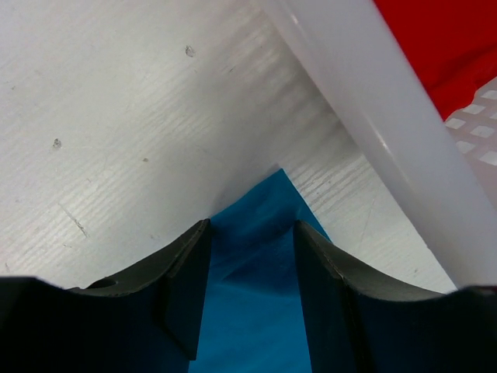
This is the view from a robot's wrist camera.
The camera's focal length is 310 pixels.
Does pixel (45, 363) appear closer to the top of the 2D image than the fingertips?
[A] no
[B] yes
[A] no
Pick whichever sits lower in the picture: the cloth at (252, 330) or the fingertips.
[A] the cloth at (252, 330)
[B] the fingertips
[A] the cloth at (252, 330)
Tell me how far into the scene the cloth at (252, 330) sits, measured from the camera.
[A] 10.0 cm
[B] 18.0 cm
[B] 18.0 cm
